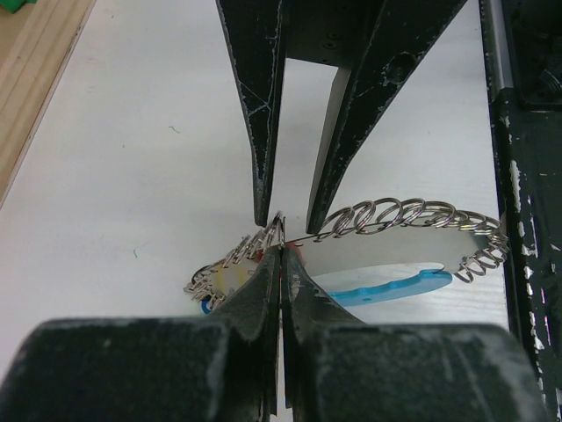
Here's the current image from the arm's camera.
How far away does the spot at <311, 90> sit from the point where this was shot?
roughly 0.351 m
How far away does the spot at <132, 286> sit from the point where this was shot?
roughly 0.298 m
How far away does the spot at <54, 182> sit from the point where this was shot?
roughly 0.361 m
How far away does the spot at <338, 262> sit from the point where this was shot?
roughly 0.183 m
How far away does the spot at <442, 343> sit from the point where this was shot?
roughly 0.032 m
